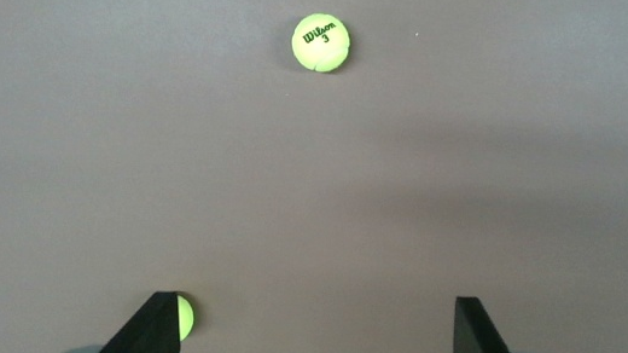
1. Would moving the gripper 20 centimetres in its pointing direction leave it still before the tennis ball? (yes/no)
yes
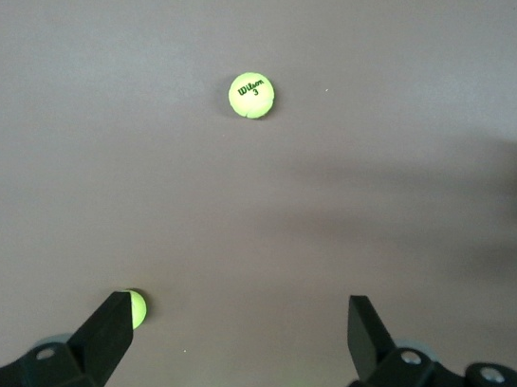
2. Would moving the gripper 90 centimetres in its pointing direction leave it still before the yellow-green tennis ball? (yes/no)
no
